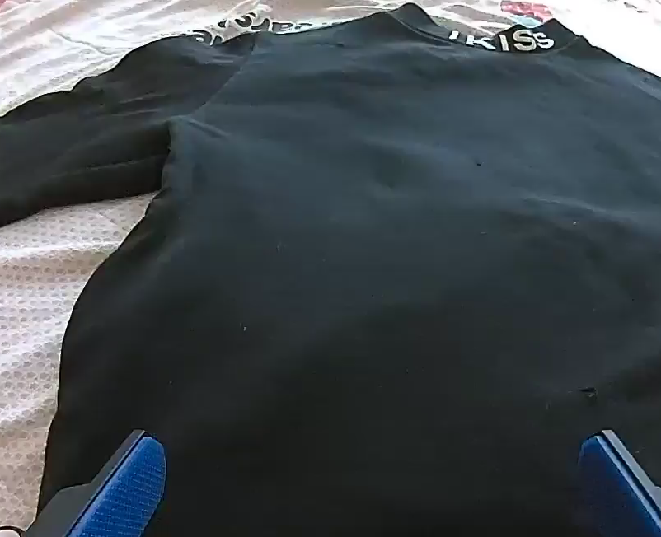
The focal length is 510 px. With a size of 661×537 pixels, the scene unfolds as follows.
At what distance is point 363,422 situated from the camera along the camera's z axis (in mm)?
154

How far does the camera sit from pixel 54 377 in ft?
0.565

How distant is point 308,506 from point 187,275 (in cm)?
9.3

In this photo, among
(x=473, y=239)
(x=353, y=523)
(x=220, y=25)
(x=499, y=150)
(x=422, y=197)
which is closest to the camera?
(x=353, y=523)

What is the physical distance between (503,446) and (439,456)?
2.2cm

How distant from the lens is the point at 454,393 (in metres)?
0.161

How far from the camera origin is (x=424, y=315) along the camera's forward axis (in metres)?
0.181

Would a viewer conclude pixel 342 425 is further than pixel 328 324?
No

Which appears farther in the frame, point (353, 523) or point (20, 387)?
point (20, 387)

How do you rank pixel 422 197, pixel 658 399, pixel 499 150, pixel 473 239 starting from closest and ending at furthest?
pixel 658 399 → pixel 473 239 → pixel 422 197 → pixel 499 150

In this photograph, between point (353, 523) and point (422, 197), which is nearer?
point (353, 523)

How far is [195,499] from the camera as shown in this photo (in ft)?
0.453

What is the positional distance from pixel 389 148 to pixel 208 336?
147 mm

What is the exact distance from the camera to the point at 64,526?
0.073 metres

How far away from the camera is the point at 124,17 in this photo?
419 mm

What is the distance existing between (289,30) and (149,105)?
0.536 feet

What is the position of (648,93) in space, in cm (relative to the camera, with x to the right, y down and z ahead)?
(24.8, -14.4, 32.9)

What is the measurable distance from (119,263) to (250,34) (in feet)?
0.787

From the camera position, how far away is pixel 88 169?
0.239 m

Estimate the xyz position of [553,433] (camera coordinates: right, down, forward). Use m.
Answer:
(0.074, 0.055, 0.152)

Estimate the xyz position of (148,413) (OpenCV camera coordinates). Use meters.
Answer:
(-0.059, 0.045, 0.151)

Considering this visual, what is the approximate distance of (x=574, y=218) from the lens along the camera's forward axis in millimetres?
223

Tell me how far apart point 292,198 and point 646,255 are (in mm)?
169
